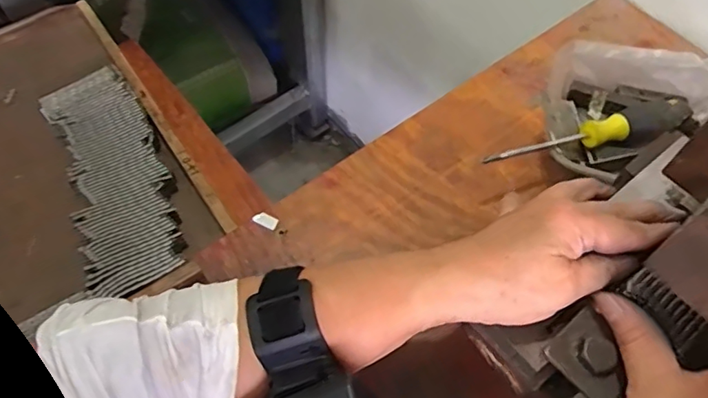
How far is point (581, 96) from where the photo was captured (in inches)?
18.84

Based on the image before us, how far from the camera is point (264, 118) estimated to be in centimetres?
122.9

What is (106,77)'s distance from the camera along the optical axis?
1.892ft

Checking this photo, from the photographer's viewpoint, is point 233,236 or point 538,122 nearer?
point 233,236

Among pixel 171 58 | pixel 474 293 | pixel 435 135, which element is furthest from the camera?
pixel 171 58

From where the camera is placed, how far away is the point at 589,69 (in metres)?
0.48

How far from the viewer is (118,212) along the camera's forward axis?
495mm

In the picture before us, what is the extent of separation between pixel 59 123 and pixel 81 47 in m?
0.13

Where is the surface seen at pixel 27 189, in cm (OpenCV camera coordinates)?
(-31.4, -1.0, 52.6)

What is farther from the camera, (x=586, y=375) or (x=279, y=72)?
(x=279, y=72)

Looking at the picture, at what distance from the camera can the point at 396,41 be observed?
0.99 meters

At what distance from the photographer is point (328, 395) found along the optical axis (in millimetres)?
259

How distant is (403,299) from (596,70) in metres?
0.33

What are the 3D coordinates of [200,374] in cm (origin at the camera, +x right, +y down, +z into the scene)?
(-7.8, 8.9, 27.7)

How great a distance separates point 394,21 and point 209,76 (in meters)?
0.42

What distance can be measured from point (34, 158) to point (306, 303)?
15.91 inches

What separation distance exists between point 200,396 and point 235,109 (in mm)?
1024

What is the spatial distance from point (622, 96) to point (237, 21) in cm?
95.4

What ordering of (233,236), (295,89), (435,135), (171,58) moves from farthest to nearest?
(295,89)
(171,58)
(435,135)
(233,236)

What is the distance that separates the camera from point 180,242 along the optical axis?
48.7 cm

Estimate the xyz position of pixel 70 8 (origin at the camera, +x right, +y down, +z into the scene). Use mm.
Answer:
(-327, -220, 631)

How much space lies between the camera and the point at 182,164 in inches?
20.50
